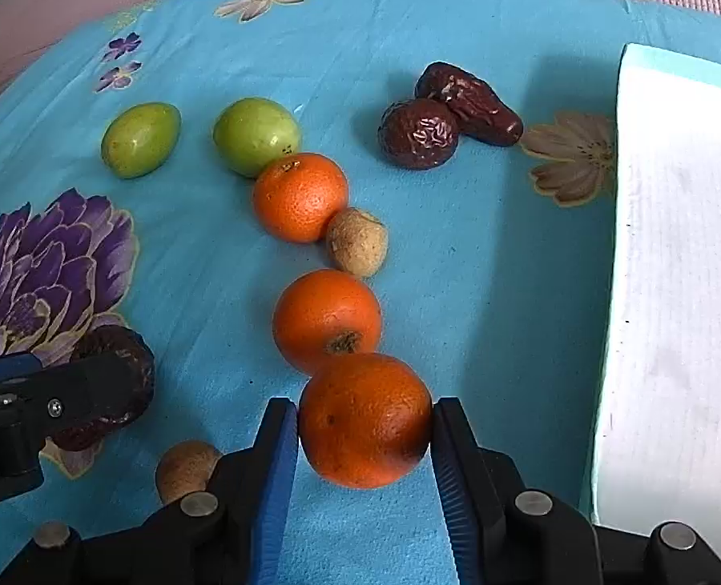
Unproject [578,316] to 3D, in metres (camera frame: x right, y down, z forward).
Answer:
(0.077, 0.009, 0.161)

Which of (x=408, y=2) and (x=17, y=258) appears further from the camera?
(x=408, y=2)

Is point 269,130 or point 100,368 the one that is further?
point 269,130

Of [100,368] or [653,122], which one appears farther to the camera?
[653,122]

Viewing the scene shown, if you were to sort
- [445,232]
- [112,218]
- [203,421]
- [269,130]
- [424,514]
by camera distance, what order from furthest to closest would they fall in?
[112,218], [269,130], [445,232], [203,421], [424,514]

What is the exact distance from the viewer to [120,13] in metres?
0.423

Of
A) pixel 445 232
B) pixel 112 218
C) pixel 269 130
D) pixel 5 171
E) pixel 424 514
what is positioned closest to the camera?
pixel 424 514

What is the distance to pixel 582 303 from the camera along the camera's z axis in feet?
0.536

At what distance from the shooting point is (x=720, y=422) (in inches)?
4.96

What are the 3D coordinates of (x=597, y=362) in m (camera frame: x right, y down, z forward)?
(0.079, 0.024, 0.150)

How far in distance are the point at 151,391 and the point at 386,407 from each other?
3.77 inches

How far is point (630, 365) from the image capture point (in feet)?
0.475

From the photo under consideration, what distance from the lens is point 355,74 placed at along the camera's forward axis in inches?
10.51

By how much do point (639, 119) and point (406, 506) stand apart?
0.208m

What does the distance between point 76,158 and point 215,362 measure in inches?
7.97

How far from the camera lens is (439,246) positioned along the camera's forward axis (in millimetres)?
188

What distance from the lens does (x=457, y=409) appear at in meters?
0.112

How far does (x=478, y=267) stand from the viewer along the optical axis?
7.08 inches

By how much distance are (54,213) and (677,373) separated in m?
0.316

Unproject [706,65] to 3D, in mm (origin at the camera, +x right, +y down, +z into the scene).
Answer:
(175, -114, 183)

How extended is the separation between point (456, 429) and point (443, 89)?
0.538 feet

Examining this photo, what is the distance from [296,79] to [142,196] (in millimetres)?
115

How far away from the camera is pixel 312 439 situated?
0.118 meters
